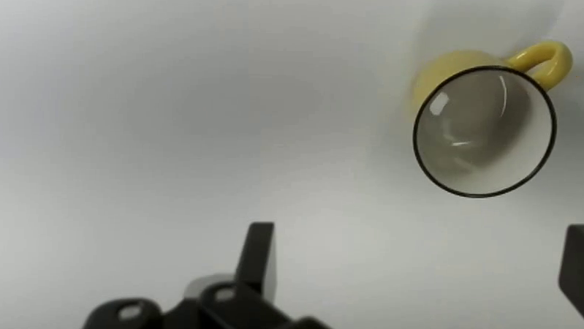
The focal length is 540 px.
[request] What is the depth value of the surface at (x=160, y=71)?
[reply] 472mm
[request] What is the depth value of the surface at (x=517, y=300)?
[reply] 529mm
[request] What is the depth value of the surface at (x=256, y=268)?
[reply] 128mm
[request] What is the depth value of the surface at (x=2, y=297)?
[reply] 597mm
[request] What is the depth value of the surface at (x=13, y=61)?
[reply] 483mm
